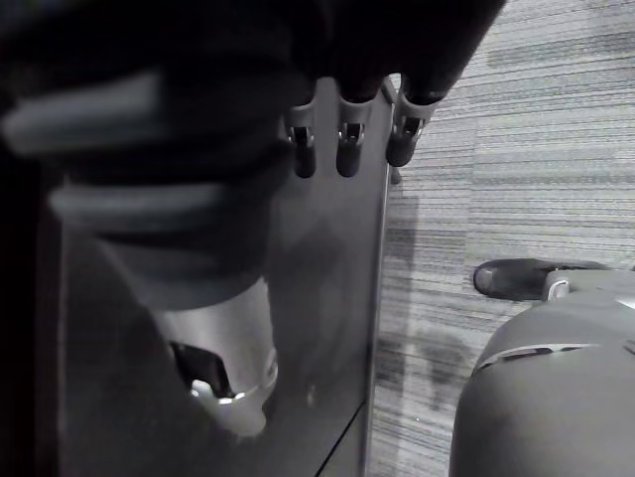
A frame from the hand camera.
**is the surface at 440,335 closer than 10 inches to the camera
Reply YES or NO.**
NO.

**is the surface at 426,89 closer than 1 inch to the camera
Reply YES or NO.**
NO.

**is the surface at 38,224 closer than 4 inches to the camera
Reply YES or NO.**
YES.

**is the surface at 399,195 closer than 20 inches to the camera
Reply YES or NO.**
NO.

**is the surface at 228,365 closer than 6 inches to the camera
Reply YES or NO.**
YES.

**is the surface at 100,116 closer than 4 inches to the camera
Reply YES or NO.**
YES.

